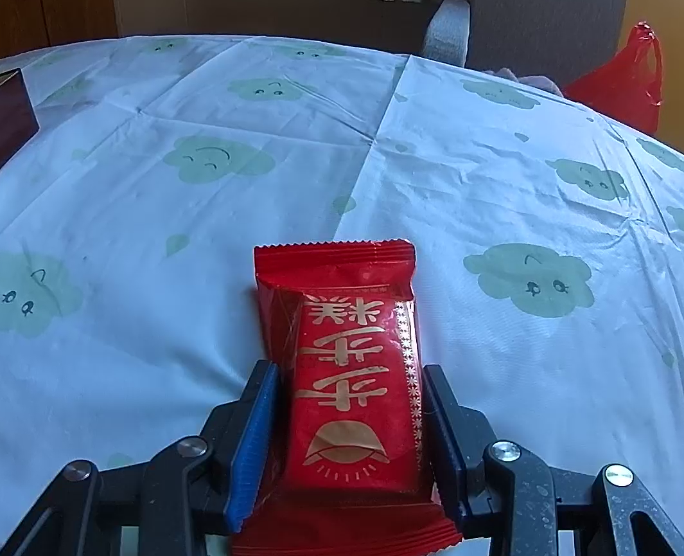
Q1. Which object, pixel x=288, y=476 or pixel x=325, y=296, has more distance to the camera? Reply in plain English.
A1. Pixel x=325, y=296 sits farther back.

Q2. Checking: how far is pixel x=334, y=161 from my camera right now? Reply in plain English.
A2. It's 21.0 cm away.

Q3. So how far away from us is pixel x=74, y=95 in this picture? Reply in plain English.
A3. It's about 26.4 cm away.

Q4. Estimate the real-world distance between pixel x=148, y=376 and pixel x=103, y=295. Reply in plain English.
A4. About 4.6 cm apart.

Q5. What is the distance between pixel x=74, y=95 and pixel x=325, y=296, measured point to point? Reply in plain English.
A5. Around 31.7 cm.

